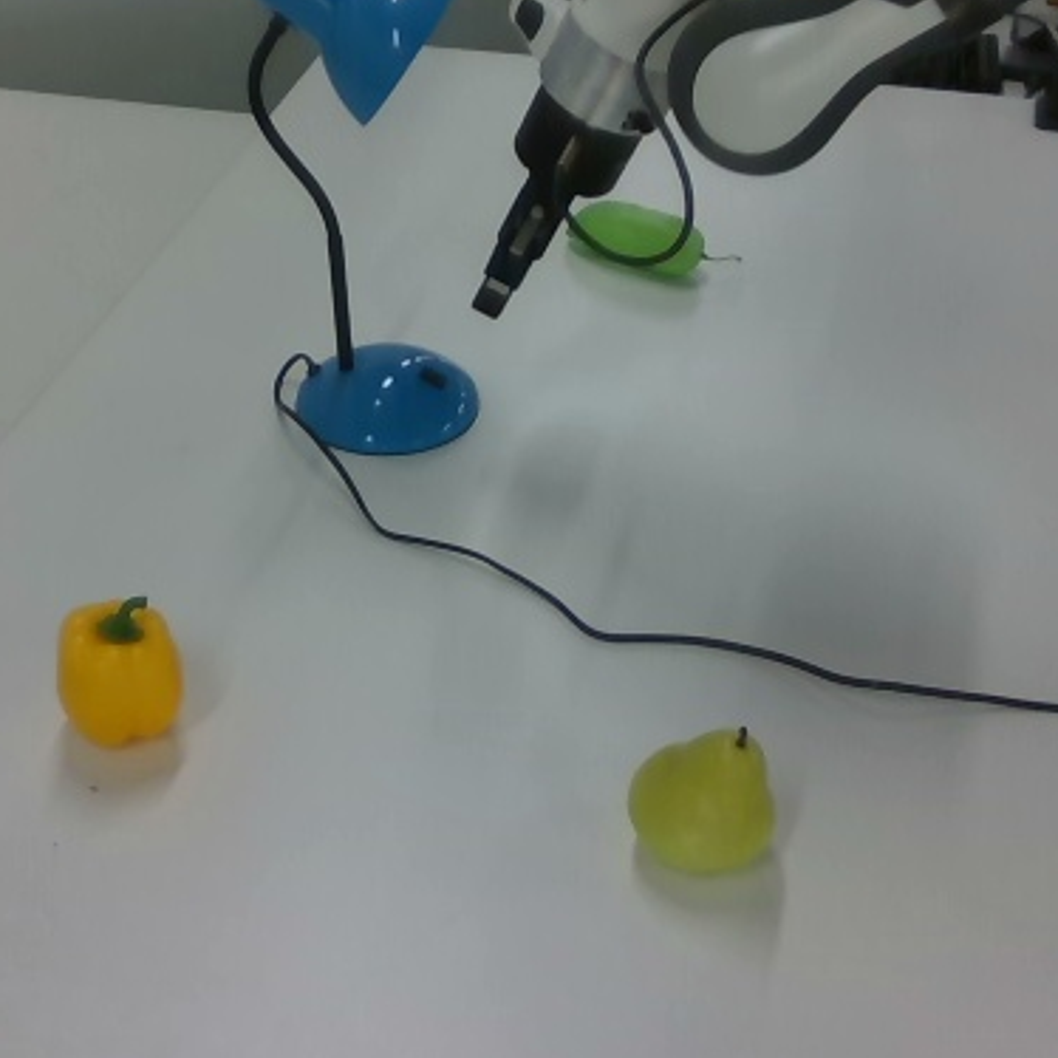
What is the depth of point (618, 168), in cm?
111.7
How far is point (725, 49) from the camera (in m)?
0.94
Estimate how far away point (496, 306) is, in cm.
121.4
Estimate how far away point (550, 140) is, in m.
1.10
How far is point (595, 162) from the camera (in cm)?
110.4
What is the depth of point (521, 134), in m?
1.13
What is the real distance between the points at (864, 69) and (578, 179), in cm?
23.1
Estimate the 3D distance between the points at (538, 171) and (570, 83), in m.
0.07
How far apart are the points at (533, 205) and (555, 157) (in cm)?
3.8
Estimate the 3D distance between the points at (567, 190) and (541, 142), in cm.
3.6
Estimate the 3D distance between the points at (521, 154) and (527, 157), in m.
0.006
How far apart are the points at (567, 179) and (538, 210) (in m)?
0.03
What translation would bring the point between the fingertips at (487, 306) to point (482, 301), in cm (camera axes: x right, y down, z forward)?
-0.6, -0.2, -1.7
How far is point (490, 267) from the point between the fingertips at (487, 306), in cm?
6.6
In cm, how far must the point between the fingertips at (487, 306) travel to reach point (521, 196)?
10.5
